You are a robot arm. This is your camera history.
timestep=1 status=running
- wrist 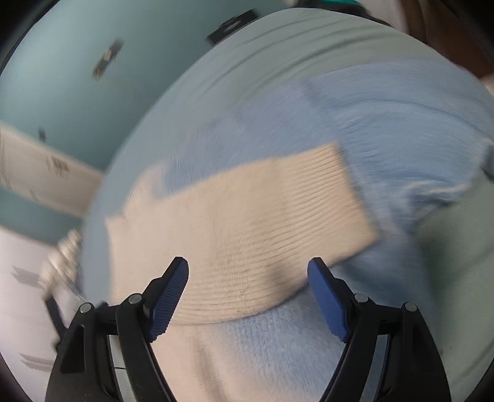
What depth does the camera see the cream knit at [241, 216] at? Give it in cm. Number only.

21.9

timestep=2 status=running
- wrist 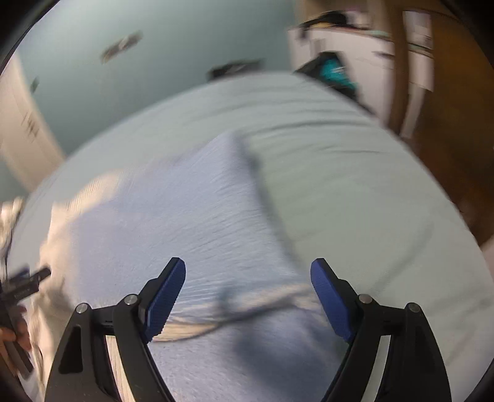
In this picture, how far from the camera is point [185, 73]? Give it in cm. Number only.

117.6

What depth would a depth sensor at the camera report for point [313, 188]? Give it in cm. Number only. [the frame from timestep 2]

22.7

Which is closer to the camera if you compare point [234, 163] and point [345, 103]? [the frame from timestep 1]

point [345, 103]

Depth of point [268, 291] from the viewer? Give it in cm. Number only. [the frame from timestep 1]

17.8

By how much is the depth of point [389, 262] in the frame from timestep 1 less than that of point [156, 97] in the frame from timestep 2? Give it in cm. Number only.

112.6

